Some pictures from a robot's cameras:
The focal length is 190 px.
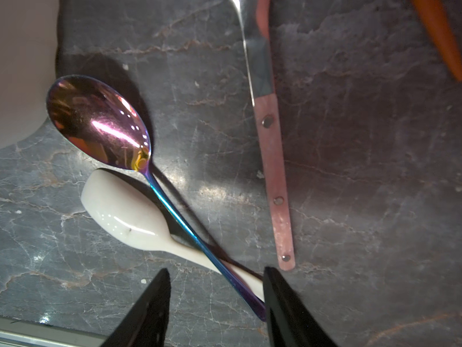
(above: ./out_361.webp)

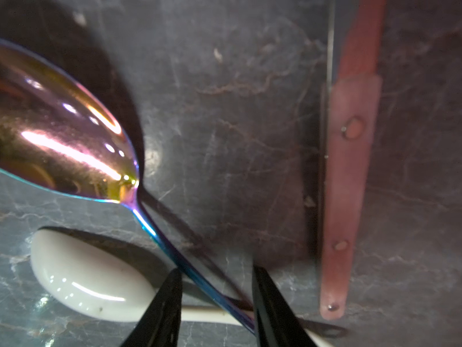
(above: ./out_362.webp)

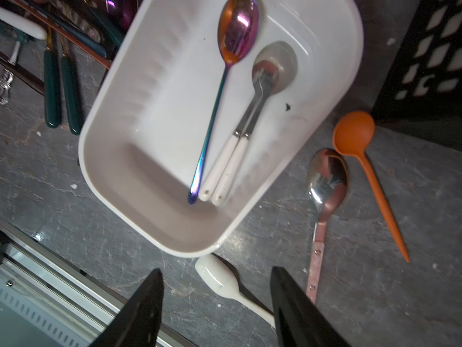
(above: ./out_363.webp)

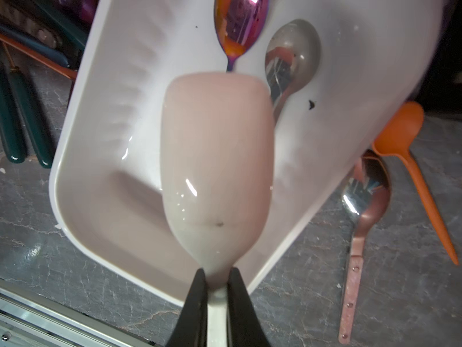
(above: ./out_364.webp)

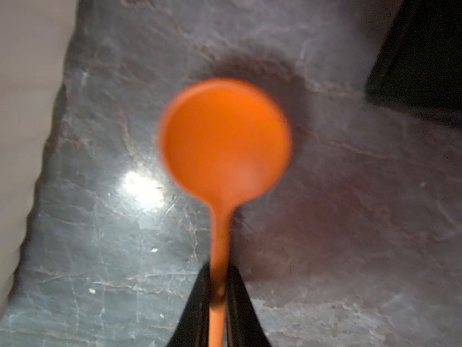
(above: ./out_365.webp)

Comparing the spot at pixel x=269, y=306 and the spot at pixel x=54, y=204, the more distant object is the spot at pixel x=269, y=306.
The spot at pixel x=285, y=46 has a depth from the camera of 6.3 cm.
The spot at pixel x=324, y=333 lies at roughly 11.7 cm from the camera.
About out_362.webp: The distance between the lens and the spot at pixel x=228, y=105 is 6.4 cm.
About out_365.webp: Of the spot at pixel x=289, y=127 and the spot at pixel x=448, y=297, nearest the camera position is the spot at pixel x=289, y=127.
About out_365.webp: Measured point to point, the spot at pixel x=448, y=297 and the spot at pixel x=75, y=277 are 19.1 cm apart.
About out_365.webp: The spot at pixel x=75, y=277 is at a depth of 9.3 cm.
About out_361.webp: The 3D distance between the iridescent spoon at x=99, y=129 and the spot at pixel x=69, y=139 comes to 1.8 cm.
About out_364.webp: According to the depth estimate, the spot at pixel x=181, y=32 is 15.6 cm from the camera.
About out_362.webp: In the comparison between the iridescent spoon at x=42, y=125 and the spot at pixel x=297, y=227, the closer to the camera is the iridescent spoon at x=42, y=125.
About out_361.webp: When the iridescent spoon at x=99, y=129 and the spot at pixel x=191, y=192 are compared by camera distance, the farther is the spot at pixel x=191, y=192.
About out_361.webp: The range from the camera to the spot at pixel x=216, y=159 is 12.2 cm.
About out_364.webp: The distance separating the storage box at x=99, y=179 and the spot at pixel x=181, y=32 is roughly 13.3 cm.
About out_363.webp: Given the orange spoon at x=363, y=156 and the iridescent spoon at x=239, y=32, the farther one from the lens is the orange spoon.
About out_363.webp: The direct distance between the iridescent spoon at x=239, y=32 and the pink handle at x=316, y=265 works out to 25.2 cm.
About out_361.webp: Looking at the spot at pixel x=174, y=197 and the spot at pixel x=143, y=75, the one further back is the spot at pixel x=174, y=197.
